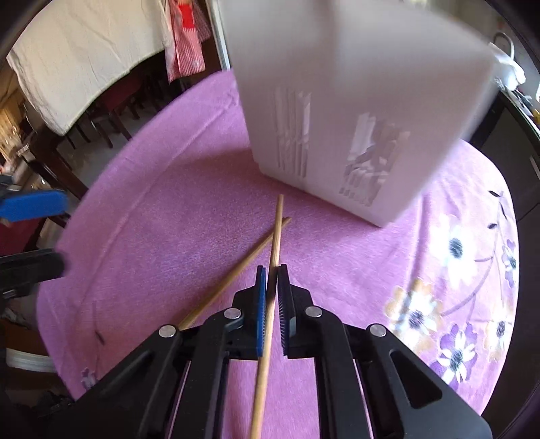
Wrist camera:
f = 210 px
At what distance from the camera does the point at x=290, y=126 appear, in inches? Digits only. 4.7
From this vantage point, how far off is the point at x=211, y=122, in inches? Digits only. 9.6
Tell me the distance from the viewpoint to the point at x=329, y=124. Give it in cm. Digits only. 10.2
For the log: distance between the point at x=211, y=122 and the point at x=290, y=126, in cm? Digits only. 16.8
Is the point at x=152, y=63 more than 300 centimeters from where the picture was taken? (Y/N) N
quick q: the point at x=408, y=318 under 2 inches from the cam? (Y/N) N
